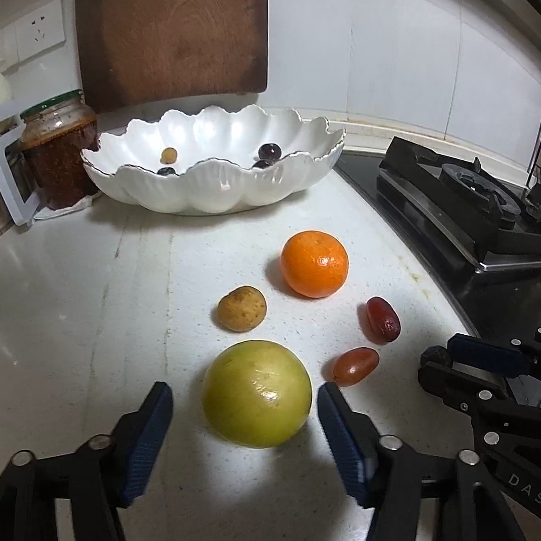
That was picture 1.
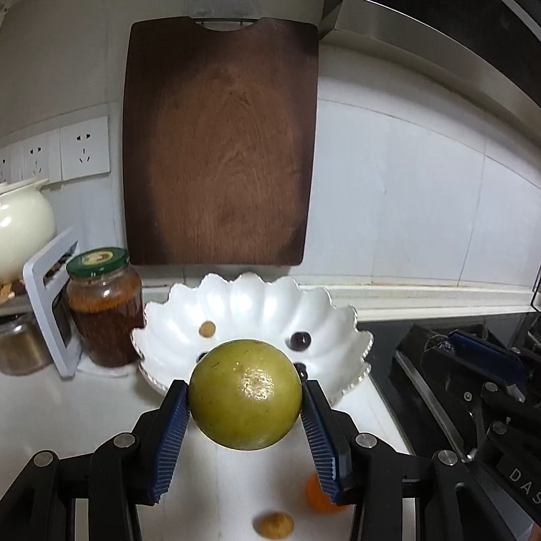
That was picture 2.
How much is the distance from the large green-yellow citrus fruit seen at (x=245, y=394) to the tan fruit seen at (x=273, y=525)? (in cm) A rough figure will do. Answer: 17 cm.
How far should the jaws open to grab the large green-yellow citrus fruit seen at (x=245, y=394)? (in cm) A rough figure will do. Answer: 4 cm.
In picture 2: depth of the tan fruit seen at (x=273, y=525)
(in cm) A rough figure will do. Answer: 18 cm.
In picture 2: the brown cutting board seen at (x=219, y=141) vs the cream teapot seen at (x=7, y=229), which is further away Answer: The brown cutting board.
